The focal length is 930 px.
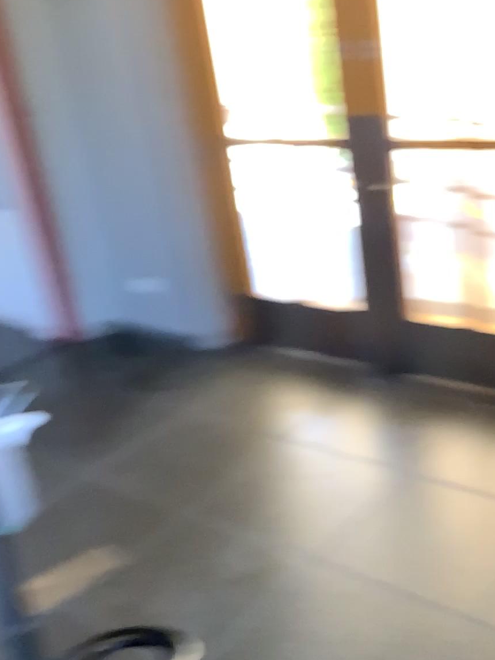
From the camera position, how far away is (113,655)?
10.4 ft

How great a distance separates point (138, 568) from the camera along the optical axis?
362 centimetres

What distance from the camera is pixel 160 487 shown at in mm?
4151

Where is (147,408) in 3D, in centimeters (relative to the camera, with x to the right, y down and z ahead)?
(-53, 42, 495)

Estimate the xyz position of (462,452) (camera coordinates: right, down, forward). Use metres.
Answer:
(0.94, 0.53, 4.00)

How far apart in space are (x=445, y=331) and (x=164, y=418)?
150cm

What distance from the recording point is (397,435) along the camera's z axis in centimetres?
423

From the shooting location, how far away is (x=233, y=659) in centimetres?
307

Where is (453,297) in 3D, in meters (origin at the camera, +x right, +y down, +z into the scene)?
(0.98, -0.16, 4.39)

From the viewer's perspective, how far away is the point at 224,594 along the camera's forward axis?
133 inches

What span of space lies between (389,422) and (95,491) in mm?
1399

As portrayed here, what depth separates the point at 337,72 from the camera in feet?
14.1

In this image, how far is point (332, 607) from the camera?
10.5 ft

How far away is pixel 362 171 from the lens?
14.6 feet
